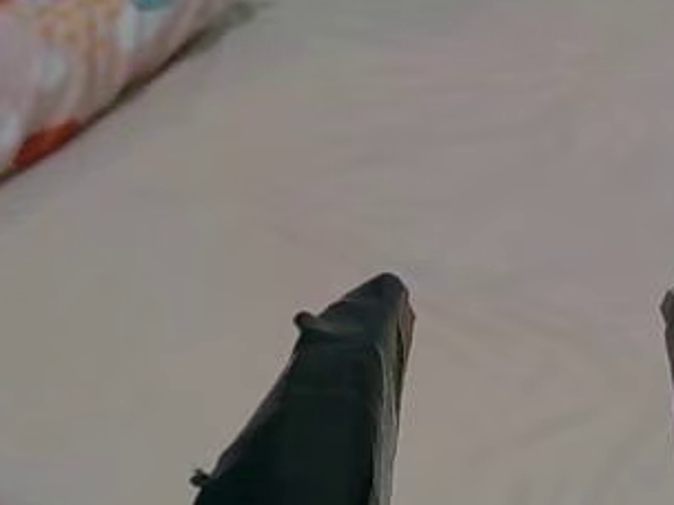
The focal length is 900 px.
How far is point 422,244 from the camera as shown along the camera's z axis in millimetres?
710

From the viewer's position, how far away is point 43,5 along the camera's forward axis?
37.50 inches

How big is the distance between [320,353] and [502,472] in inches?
18.38

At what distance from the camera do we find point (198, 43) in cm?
106.4

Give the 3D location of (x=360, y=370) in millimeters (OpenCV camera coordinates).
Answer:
(2, 10, 81)

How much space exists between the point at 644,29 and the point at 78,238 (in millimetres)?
560

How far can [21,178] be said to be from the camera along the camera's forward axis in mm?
951

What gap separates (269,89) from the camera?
36.78 inches

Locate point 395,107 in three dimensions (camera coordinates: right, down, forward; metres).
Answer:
(0.056, -0.137, 0.849)

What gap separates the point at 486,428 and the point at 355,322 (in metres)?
0.48

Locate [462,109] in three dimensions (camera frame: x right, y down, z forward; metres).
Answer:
(0.115, -0.131, 0.824)

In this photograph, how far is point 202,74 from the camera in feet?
3.28

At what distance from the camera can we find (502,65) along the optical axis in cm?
85.5

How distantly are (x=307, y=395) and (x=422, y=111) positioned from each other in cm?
77.5

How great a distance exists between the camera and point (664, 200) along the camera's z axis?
66.3cm

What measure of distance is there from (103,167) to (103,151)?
0.03 meters

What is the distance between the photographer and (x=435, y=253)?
0.69 metres

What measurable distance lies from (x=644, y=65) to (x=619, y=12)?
3.91 inches
